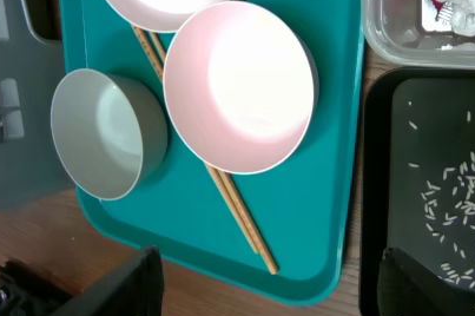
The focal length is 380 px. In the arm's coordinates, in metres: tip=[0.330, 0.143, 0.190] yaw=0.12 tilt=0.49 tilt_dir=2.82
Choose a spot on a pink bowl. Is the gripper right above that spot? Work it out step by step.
Pink bowl: pixel (239, 81)
Where the gripper would land: (391, 121)
Gap right in the image ≈ -0.117 m
Gap up in the image ≈ 0.021 m
Image right, in the arm's axes = (cos(yaw), sin(yaw)) = (cos(0.12), sin(0.12)) = (0.993, 0.120)
Image up, in the arm's axes = (-sin(yaw), cos(yaw)) = (-0.120, 0.993)
Move = gap right × image right + gap up × image up = -0.117 × (0.993, 0.120) + 0.021 × (-0.120, 0.993) = (-0.119, 0.007) m
Target = tip + move = (0.330, 0.143) + (-0.119, 0.007) = (0.211, 0.150) m
Distance to move = √((-0.119)² + 0.007²) = 0.119 m
Lined up (within 0.02 m)? 0.119 ≥ 0.02, so no
